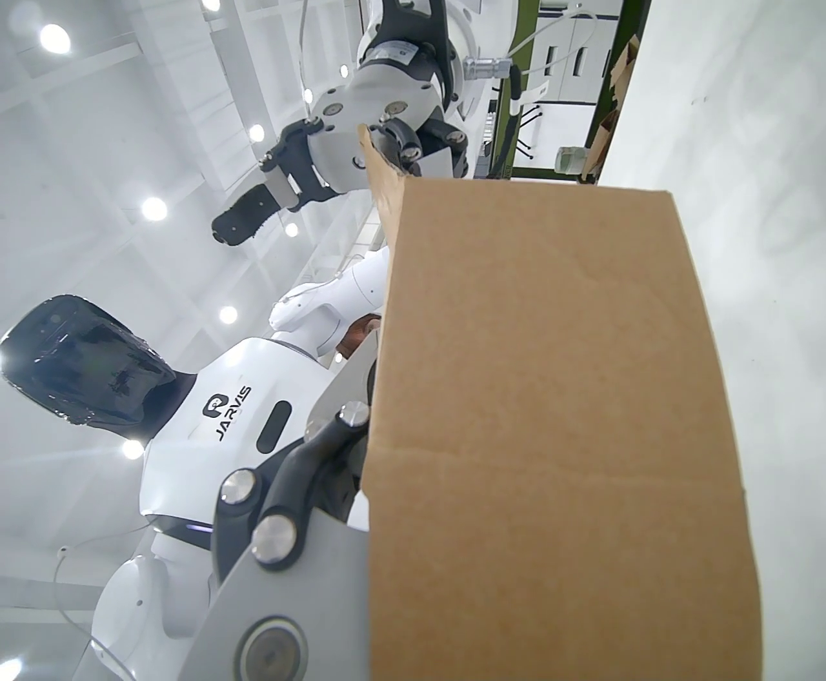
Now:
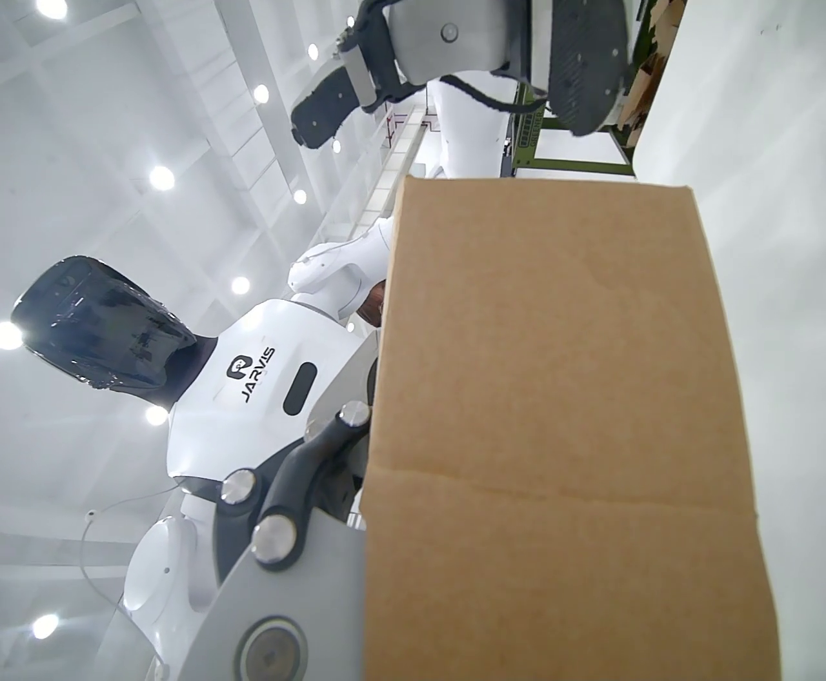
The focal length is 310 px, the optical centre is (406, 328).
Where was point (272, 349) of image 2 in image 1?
[248, 388]
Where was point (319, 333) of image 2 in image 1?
[296, 371]
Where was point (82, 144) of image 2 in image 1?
[76, 174]
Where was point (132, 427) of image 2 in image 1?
[106, 464]
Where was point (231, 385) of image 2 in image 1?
[206, 423]
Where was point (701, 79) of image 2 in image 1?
[643, 143]
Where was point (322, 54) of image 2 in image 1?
[316, 97]
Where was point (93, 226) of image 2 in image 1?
[82, 254]
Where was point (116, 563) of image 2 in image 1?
[82, 607]
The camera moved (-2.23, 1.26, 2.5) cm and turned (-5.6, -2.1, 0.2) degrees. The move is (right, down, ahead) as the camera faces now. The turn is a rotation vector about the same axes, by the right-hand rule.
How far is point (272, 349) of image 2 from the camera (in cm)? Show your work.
Match in image 1: (248, 388)
Lens distortion: small
Corrected for the turn = (248, 388) rotated by (5.6, 2.1, -0.2) degrees = (264, 357)
Shift in x = 264 − 272 = -8 px, too small to triangulate
Depth by eye ≈ 38.4 cm
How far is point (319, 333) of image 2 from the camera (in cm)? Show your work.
Match in image 1: (296, 371)
Lens distortion: small
Corrected for the turn = (296, 371) rotated by (5.6, 2.1, -0.2) degrees = (310, 340)
Shift in x = 310 − 319 = -9 px, too small to triangulate
Depth by eye ≈ 42.8 cm
